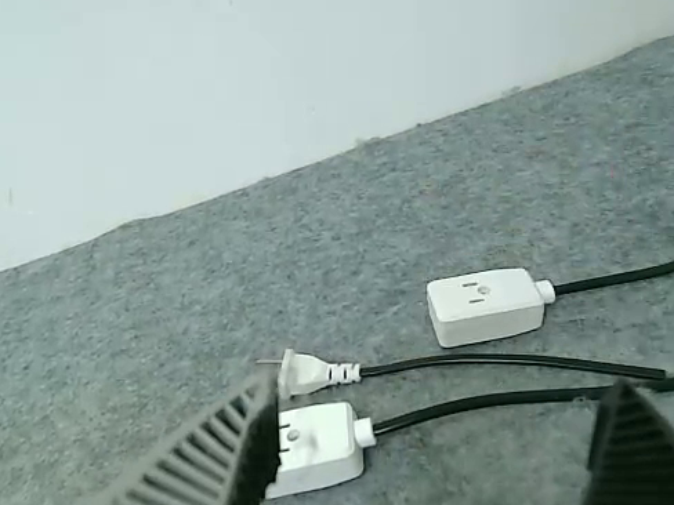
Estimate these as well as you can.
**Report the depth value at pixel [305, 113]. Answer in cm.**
about 46.1 centimetres

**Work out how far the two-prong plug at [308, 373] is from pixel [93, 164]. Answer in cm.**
about 25.8 centimetres

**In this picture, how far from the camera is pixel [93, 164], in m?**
about 0.453 metres

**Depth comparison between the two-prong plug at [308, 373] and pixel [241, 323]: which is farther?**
pixel [241, 323]

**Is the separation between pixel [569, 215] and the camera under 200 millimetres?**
no

